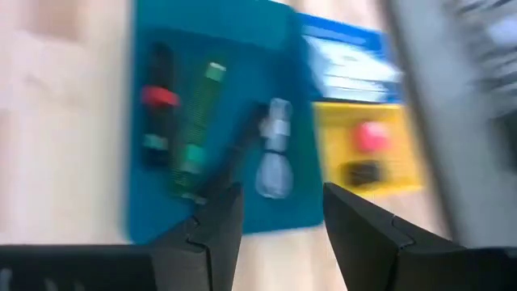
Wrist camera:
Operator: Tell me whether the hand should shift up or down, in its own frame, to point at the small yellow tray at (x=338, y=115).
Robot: In the gripper's own frame, the vertical direction toward the small yellow tray at (x=338, y=115) is down.
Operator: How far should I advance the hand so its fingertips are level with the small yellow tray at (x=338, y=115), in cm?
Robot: The fingertips would draw even with the small yellow tray at (x=338, y=115) after a forward move of 25.1 cm.
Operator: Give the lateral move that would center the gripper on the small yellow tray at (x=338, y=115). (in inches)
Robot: For the fingers to line up with the small yellow tray at (x=338, y=115), the hand should shift 3.7 in to the right.
